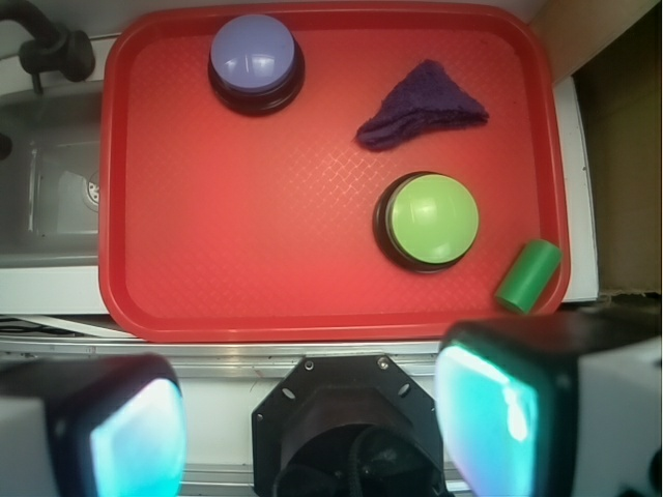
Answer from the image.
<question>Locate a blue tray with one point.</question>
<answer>Not in frame</answer>
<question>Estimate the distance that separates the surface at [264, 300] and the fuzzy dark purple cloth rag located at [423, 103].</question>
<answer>Approx. 8.5 inches</answer>
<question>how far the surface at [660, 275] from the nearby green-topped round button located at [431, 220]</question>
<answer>Approx. 7.7 inches</answer>
